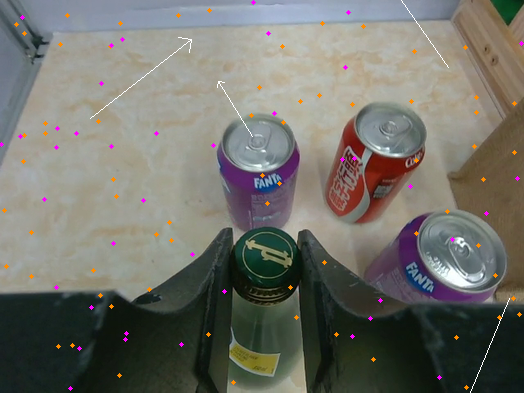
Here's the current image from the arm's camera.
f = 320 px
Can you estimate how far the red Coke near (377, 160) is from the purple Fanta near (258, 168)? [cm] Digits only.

8.8

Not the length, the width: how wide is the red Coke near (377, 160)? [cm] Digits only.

6.3

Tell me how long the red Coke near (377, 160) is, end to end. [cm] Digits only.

11.8

